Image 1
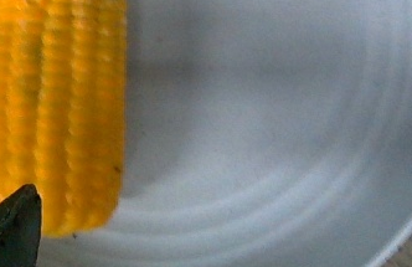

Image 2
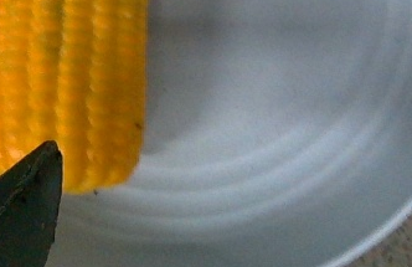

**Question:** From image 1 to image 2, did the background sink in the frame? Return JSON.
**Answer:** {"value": "no"}

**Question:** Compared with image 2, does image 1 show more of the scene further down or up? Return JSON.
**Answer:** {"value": "up"}

